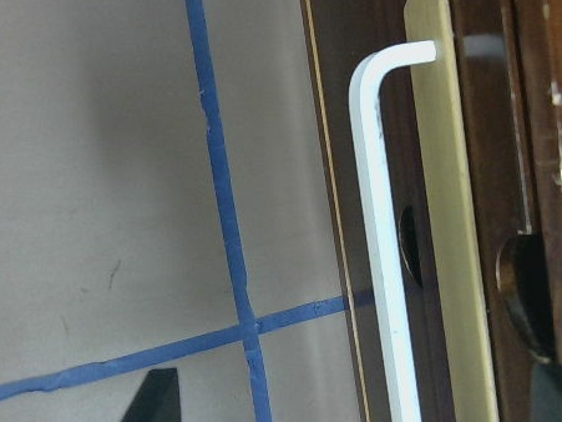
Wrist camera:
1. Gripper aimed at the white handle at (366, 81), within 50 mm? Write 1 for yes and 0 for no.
0
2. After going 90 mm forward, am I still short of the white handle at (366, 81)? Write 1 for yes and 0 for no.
0
